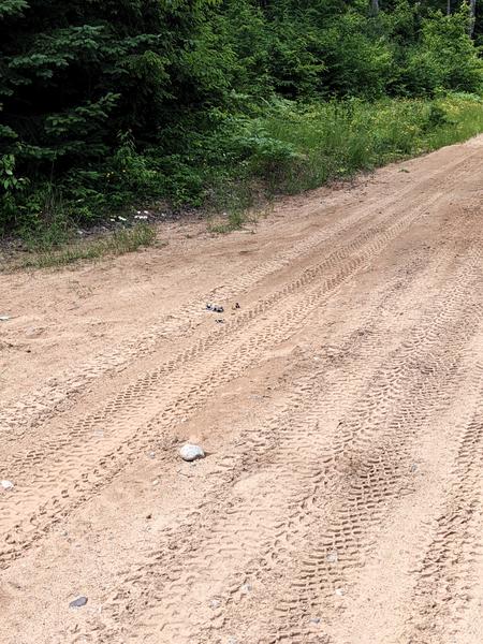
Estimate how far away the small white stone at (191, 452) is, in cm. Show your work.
Edge pixels: (178, 451), (204, 452)
Real size ≈ 14.5 cm
Size in the image = √((204 − 178)² + (452 − 451)²) = 26 px
Focal length ≈ 620 px
Distance from the camera = focal length × real size ÷ size in the image = 620 × 14.5 ÷ 26 = 345.8 cm
